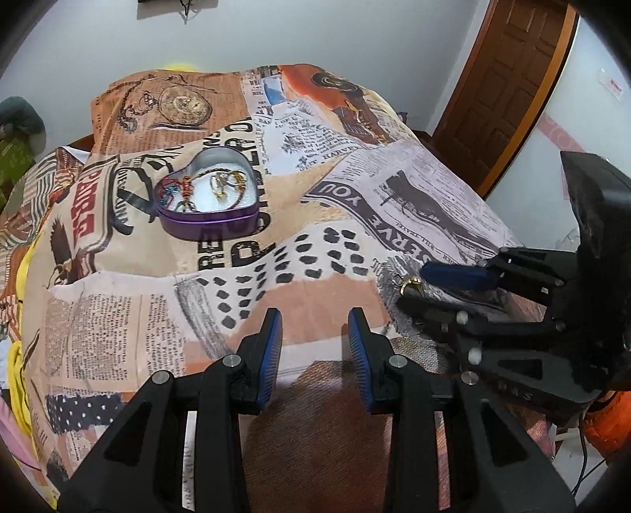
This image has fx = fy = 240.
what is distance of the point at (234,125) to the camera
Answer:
About 29.5 centimetres
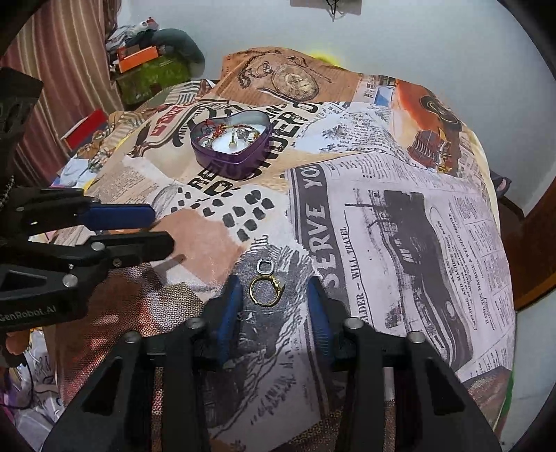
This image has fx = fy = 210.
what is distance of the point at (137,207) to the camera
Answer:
About 12.7 centimetres
